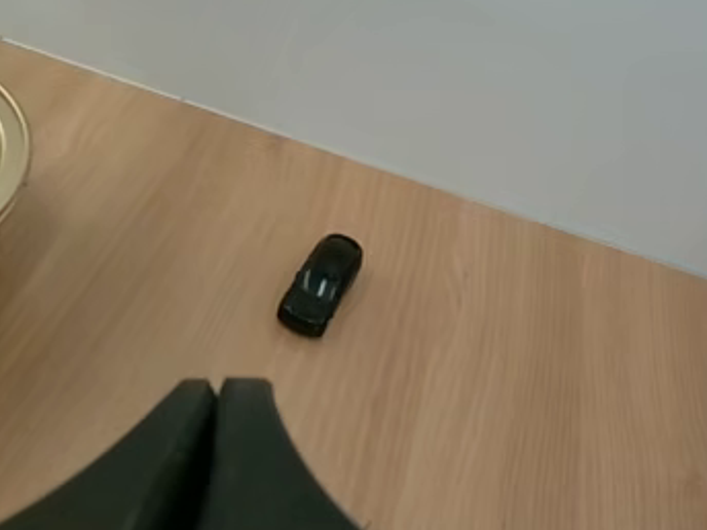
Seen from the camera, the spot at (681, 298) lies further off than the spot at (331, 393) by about 11.8 cm.
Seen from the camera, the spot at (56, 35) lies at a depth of 52.5 cm.
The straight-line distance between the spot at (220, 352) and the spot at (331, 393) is 5.9 cm.
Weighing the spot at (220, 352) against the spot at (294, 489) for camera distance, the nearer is the spot at (294, 489).
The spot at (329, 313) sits 41.7 cm from the camera.
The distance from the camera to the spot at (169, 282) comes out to 42.4 cm.
